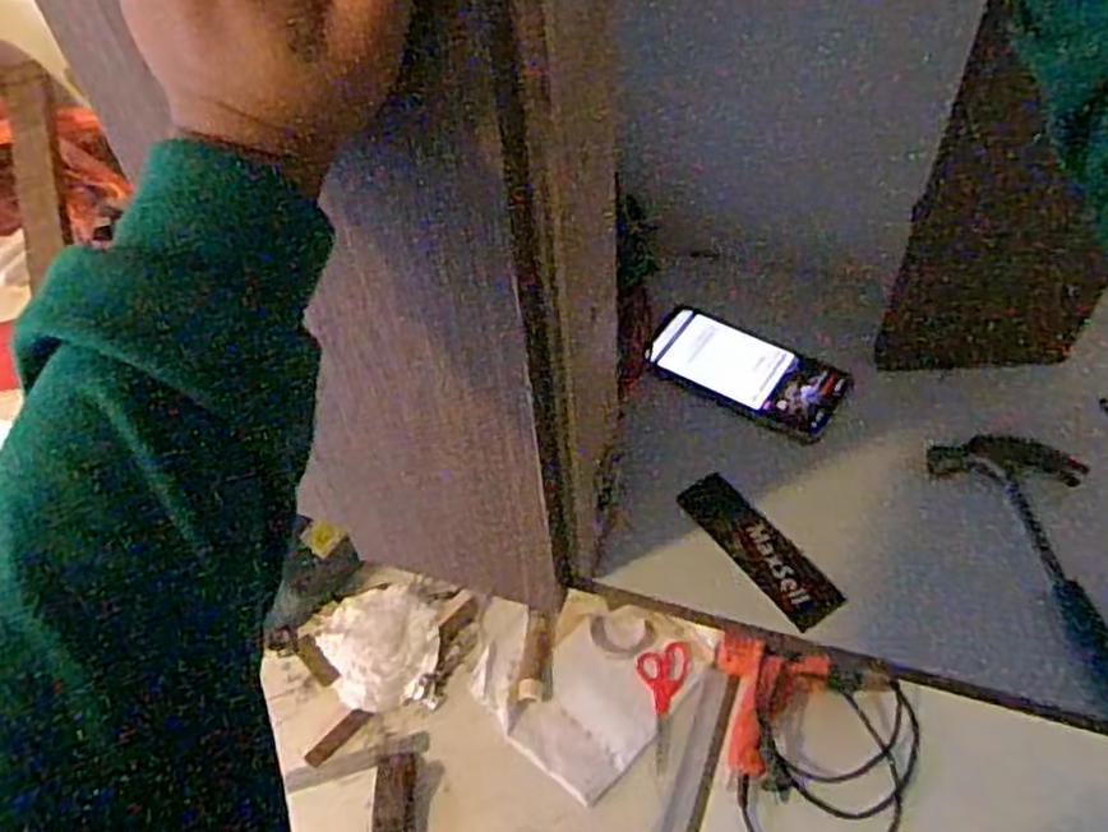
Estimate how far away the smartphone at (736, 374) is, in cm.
70.3
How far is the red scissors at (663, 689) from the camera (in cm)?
115.6
